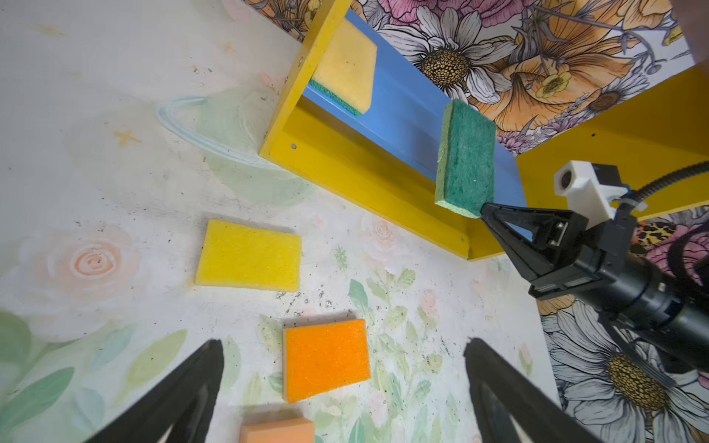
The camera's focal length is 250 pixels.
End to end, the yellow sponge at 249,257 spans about 11 centimetres.
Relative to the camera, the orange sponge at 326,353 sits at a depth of 31 centimetres.
